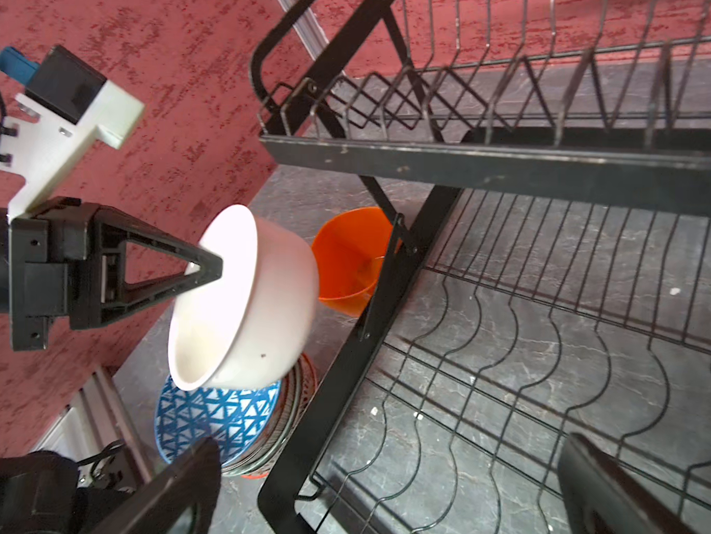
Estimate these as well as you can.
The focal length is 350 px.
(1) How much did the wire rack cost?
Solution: The photo can't show what the rack cost.
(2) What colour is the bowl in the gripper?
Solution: White
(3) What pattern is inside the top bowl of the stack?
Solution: It has a blue and white pattern of triangles.
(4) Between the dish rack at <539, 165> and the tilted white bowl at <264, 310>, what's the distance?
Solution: 0.167 metres
